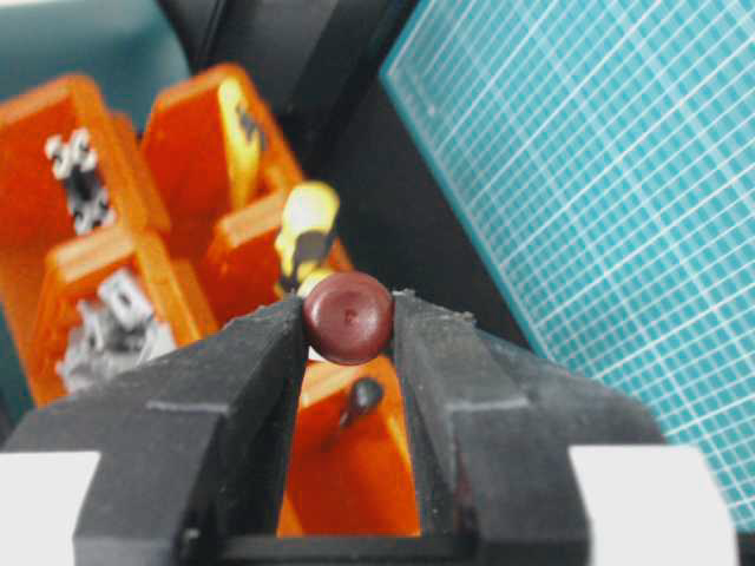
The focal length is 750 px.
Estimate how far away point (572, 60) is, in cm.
45.2
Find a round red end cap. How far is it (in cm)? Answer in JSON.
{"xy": [347, 318], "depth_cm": 15.1}
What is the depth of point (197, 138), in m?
0.52
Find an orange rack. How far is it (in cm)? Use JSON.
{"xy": [202, 153], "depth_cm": 53.0}
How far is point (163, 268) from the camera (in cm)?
40.3
